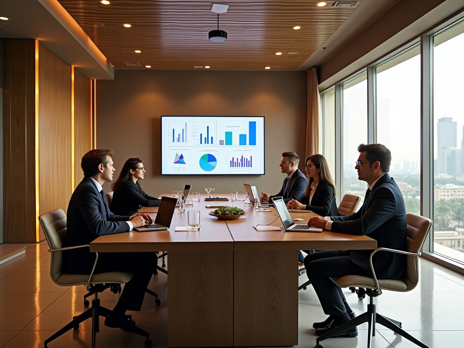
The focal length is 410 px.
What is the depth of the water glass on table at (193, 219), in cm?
290.4
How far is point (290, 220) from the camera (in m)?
2.857
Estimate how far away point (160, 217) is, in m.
2.957
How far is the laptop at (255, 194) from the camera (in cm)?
469.5
